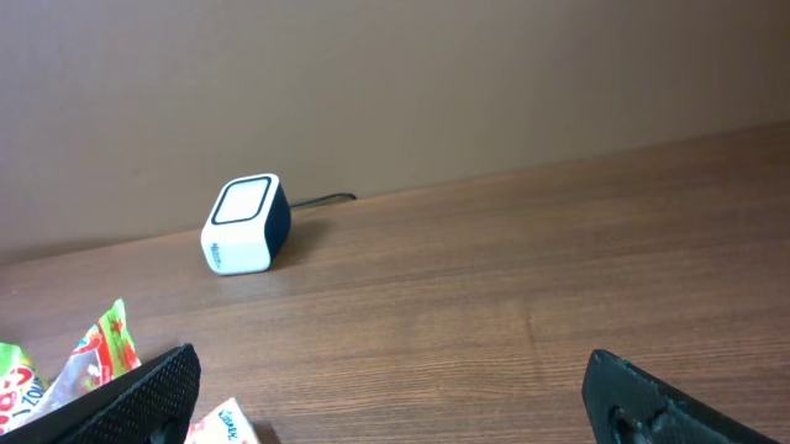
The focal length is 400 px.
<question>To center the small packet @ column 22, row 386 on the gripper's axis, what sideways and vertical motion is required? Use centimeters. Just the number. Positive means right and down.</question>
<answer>(-30.4, +18.9)</answer>
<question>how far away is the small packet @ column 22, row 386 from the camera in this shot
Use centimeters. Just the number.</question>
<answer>32.7</answer>
